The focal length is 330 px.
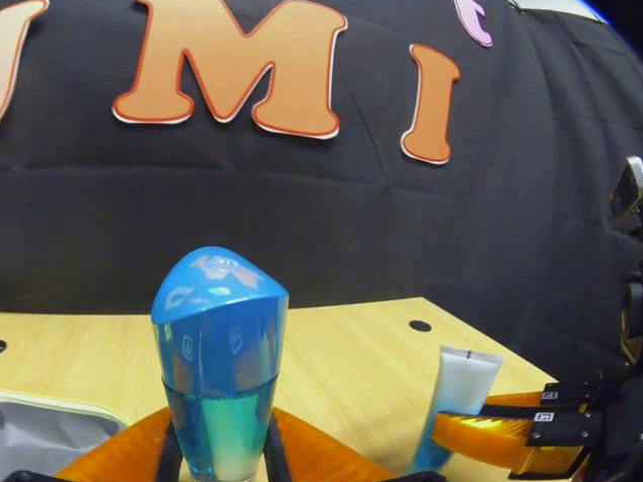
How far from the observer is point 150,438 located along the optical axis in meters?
0.087

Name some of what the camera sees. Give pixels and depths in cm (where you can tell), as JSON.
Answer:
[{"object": "clear bottle", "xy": [217, 371]}, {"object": "tube", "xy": [455, 401]}, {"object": "wooden worktop", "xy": [347, 351], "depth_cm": 53.6}]

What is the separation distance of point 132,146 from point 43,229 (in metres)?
0.226

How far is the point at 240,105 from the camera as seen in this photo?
0.471 m

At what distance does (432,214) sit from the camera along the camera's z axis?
0.746 m

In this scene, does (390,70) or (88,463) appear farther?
(390,70)

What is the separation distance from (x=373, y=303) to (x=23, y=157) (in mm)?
796

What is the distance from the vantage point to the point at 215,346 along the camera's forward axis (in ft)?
0.254

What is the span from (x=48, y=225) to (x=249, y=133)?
38.5 cm

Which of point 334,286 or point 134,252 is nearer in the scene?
point 134,252

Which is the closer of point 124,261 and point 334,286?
point 124,261

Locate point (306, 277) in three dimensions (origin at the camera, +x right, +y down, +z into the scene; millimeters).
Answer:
(-30, 84, 656)

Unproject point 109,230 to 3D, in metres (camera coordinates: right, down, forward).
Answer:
(-0.345, -0.025, 0.452)

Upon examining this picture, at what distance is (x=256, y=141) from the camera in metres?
0.511

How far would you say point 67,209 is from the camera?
0.404 meters

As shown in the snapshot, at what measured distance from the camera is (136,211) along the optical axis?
0.464 meters

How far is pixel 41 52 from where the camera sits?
0.281m

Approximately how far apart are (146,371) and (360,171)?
0.538 metres
